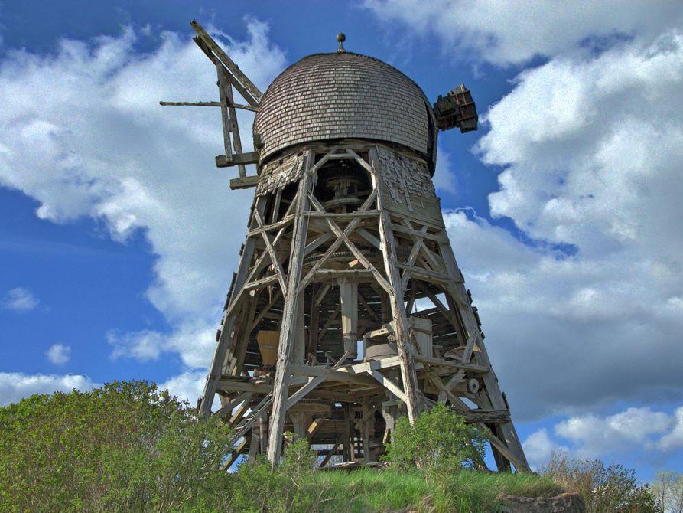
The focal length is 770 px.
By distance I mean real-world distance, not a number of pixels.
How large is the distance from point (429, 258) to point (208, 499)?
12.1 m

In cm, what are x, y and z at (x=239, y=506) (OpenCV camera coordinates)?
(-162, 395, 1213)

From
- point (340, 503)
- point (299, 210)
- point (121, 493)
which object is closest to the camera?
point (121, 493)

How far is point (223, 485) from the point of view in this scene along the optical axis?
12.4 metres

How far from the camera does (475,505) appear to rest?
14061 mm

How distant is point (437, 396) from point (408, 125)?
329 inches

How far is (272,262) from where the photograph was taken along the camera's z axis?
2226cm

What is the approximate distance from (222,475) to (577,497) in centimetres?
740

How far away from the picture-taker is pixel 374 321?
2846 cm

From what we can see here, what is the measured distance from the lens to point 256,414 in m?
20.1

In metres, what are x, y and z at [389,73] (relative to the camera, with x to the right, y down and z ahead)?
(1.56, -5.92, 24.74)

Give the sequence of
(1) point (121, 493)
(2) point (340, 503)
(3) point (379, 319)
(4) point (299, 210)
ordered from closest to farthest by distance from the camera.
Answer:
1. (1) point (121, 493)
2. (2) point (340, 503)
3. (4) point (299, 210)
4. (3) point (379, 319)

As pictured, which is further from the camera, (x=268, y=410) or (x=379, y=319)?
(x=379, y=319)

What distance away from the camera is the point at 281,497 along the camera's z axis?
42.4 ft

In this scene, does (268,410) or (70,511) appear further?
(268,410)

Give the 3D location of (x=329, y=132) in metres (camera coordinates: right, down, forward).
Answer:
(-0.37, -3.74, 23.17)

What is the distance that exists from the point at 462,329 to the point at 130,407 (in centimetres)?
1207

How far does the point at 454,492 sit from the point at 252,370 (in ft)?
48.3

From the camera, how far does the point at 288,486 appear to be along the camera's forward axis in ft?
43.6

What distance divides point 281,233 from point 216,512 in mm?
12195

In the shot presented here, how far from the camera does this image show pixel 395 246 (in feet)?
70.7

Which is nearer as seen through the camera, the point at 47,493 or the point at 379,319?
the point at 47,493

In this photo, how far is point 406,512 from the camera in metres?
13.8
